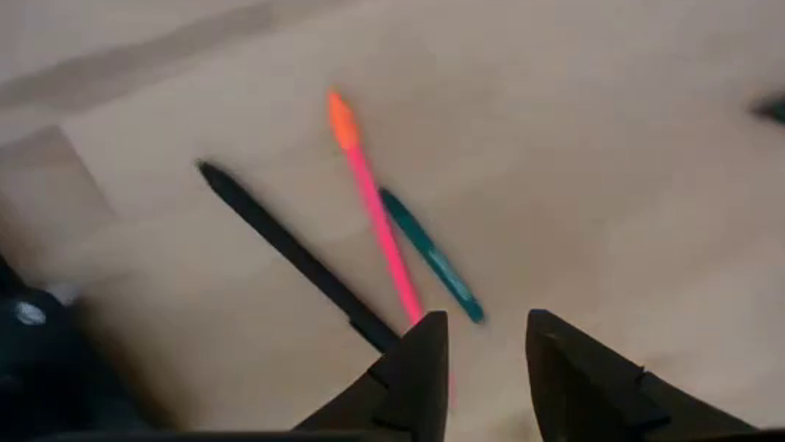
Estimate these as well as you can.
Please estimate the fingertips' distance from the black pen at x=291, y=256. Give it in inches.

6 in.

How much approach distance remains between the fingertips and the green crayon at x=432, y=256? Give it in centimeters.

13 cm.

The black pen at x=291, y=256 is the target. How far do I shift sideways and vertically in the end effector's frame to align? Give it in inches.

Left 3 in; down 1 in.

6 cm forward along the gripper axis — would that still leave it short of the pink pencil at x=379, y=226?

Yes.

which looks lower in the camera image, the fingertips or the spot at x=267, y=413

The spot at x=267, y=413.

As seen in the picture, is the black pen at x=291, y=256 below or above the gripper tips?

Above.

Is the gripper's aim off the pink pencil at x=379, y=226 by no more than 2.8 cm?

No.

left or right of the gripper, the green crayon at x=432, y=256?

Left.

